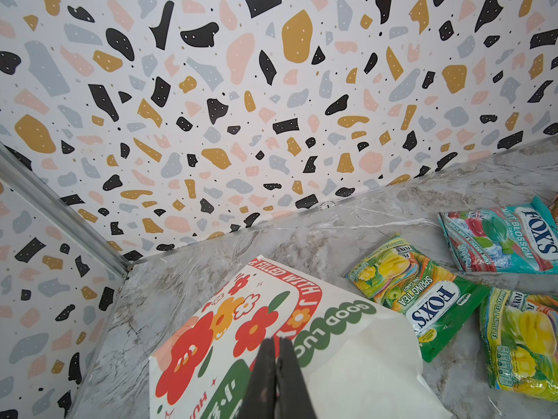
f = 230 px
point 253,376 vs point 550,207 closest ... Point 253,376
point 60,31 vs point 123,306 farther ... Point 123,306
3D dist point 168,317 to point 103,85 ... 41.6 centimetres
point 113,36 depth ... 37.8 centimetres
